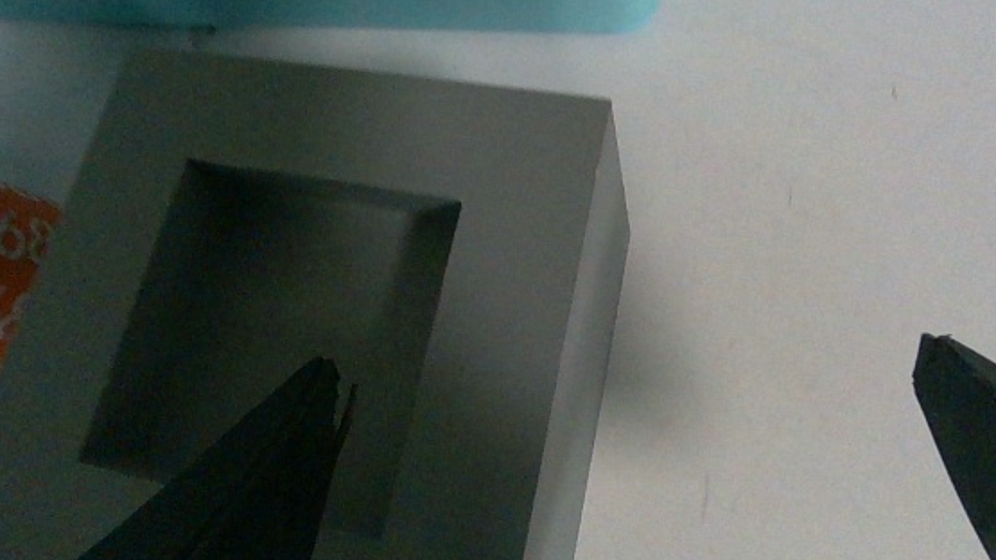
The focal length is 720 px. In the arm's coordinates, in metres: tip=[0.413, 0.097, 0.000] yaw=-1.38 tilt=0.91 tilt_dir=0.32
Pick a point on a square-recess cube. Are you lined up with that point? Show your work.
Square-recess cube: pixel (424, 232)
Spot straight below the gripper: (623, 418)
Error right in the image ~ -0.030 m
Error up in the image ~ 0.024 m
Image right, in the arm's axes = (cos(yaw), sin(yaw)) = (cos(-1.38), sin(-1.38)) = (0.190, -0.982)
Image up, in the arm's axes = (-sin(yaw), cos(yaw)) = (0.982, 0.190)
Move = error right * image right + error up * image up = -0.030 * (0.190, -0.982) + 0.024 * (0.982, 0.190) = (0.018, 0.034) m
Goal = tip + move = (0.413, 0.097) + (0.018, 0.034) = (0.431, 0.131) m
Distance to move = sqrt(0.018**2 + 0.034**2) = 0.038 m
Lined up (within 0.02 m)? 0.038 >= 0.02, so no
